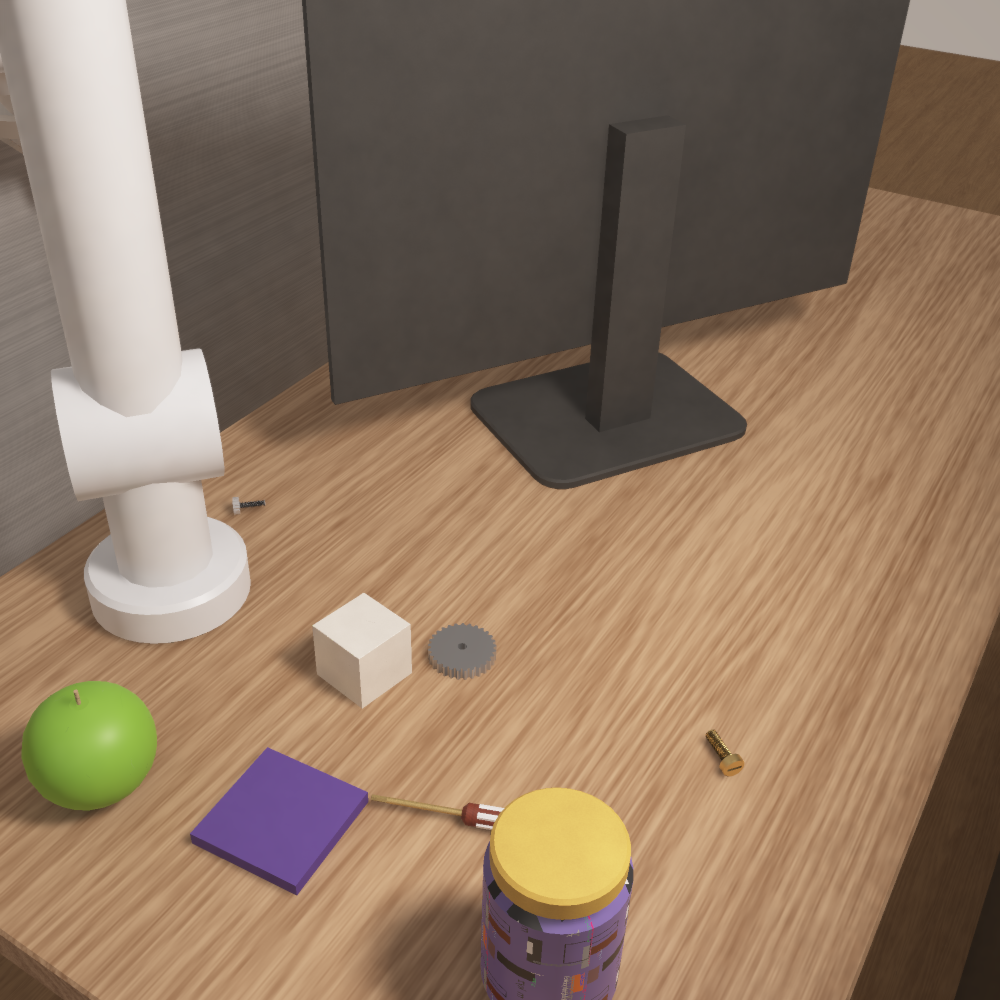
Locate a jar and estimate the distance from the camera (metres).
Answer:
(555, 898), 0.520 metres

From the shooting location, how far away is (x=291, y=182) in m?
1.412

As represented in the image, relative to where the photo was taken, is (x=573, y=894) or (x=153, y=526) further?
(x=153, y=526)

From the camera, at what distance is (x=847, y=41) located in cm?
95.1

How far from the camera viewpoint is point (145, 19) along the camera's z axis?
1.140m

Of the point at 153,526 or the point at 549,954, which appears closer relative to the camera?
the point at 549,954

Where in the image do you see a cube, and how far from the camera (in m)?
(362, 649), 0.742 m

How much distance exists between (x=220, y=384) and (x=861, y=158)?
2.619ft

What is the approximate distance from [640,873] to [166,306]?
444 millimetres

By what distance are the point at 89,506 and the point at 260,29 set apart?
22.52 inches

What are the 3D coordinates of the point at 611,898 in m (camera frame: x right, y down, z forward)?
(0.052, 0.186, 0.532)

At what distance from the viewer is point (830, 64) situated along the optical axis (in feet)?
3.136

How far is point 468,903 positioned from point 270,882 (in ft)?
0.375

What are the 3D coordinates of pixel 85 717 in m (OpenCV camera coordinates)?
(-0.240, 0.126, 0.658)

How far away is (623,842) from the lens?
0.545 metres

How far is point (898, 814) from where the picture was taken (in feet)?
2.307

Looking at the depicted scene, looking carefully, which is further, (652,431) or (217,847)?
(652,431)

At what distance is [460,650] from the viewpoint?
798mm

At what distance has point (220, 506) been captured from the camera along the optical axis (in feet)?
3.083
